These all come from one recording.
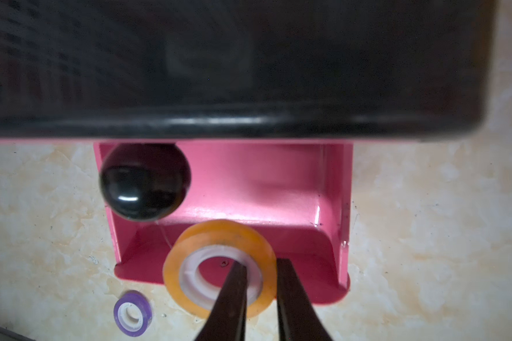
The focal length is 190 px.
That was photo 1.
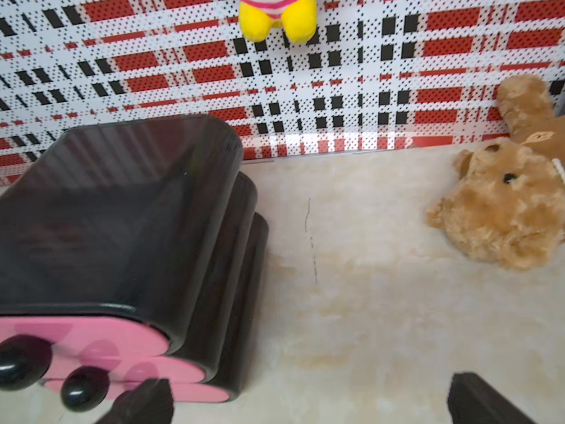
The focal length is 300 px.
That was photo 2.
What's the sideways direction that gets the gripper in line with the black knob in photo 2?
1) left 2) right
1)
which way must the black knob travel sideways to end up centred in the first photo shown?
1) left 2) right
2)
